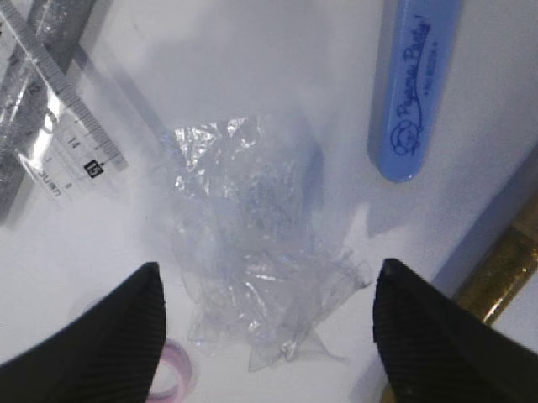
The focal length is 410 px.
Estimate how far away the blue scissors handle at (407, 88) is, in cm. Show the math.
Physical span ≈ 1.7 cm
Edges: (387, 85), (442, 93)
Span in pixels = sqrt((442 - 387)^2 + (93 - 85)^2) = 56 px
Distance = focal length * physical span / span in pixels = 410 * 1.7 / 56 = 12.4 cm
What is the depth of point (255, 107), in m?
0.141
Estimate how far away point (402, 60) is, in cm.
12.9
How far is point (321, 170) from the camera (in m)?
0.146
